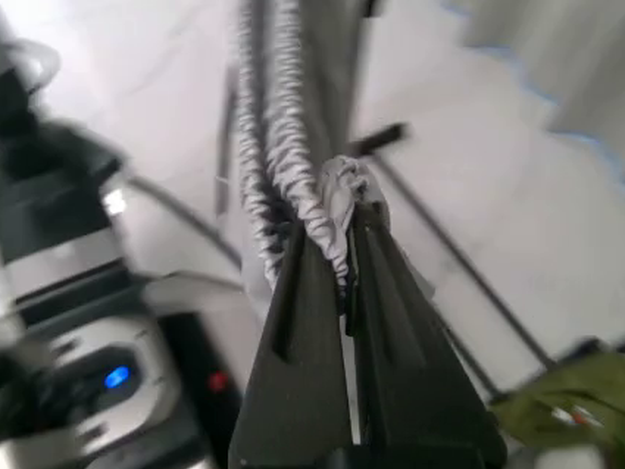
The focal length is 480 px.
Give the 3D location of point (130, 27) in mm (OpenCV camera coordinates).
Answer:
(-628, -712, 1592)

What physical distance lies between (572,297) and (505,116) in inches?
22.65

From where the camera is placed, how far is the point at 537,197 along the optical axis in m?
1.295

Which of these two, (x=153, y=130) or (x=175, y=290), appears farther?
(x=153, y=130)

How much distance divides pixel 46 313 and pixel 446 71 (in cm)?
136.8

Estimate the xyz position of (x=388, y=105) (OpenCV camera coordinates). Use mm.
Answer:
(228, -391, 1443)

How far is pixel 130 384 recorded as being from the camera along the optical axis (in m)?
0.528

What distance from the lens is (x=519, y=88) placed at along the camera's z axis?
58.74 inches

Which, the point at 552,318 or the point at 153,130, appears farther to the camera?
the point at 153,130

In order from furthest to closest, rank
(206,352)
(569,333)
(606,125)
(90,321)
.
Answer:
(606,125), (569,333), (206,352), (90,321)

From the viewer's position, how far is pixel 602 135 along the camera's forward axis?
1.351 m

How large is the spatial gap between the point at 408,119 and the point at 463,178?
0.248 meters

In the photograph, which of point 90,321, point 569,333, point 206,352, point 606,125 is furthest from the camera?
point 606,125

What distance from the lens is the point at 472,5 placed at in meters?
1.470

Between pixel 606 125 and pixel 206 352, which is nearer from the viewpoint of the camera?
pixel 206 352

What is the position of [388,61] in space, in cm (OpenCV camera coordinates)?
(24.3, -56.0, 153.6)

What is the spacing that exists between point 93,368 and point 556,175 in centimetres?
126.2

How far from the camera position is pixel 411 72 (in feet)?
4.964

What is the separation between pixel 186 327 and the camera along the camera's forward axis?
0.826 m

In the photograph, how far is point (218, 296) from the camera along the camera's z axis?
2.786 feet

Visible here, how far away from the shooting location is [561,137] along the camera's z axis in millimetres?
1396

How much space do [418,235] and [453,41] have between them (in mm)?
767

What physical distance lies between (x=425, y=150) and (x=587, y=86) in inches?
17.29
